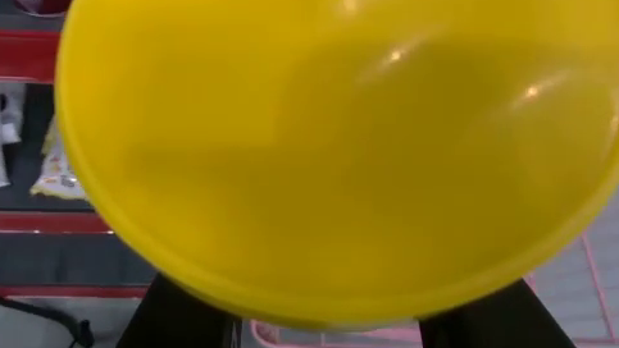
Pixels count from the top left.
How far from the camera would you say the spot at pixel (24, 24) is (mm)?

About 291 millimeters

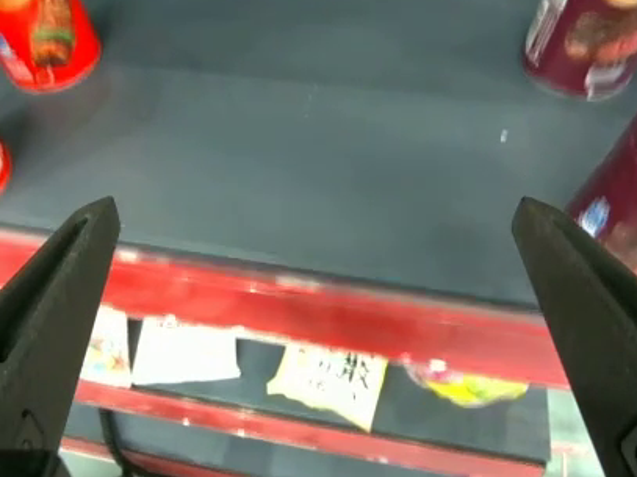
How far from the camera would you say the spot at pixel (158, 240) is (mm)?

About 274 millimeters

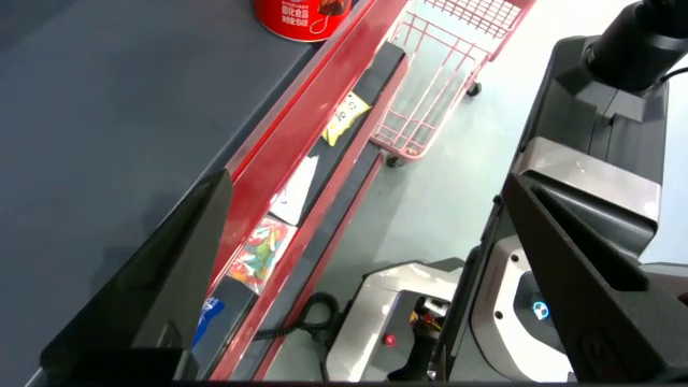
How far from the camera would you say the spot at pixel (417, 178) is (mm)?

About 1300 millimeters

